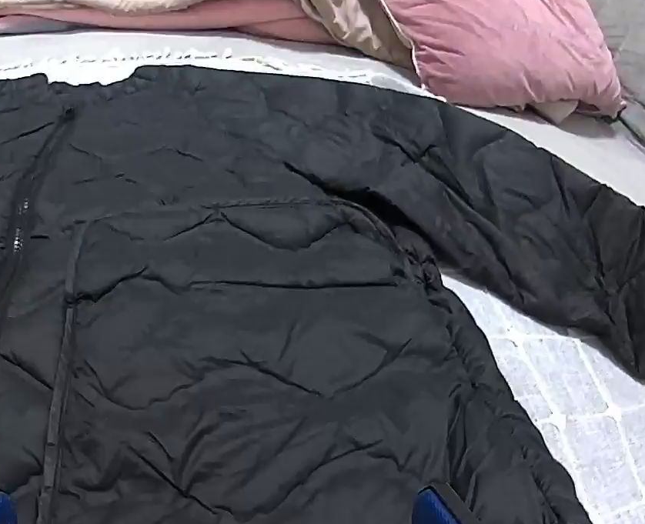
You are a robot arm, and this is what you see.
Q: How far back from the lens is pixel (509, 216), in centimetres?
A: 37.9
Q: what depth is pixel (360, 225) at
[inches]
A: 13.0
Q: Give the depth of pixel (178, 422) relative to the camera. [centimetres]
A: 20.1
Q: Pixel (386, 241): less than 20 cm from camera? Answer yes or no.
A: No.
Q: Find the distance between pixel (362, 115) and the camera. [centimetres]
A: 45.5
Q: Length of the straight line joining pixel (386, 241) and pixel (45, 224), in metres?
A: 0.235
